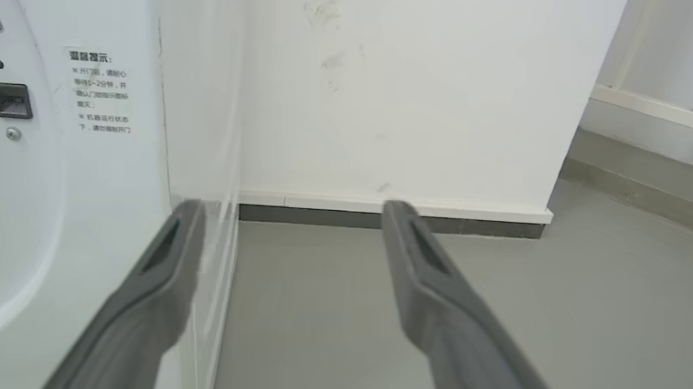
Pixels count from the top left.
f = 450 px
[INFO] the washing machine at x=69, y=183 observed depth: 10.5 inches
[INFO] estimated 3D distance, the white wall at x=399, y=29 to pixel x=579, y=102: 15.3 inches
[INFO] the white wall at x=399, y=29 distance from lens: 32.9 inches
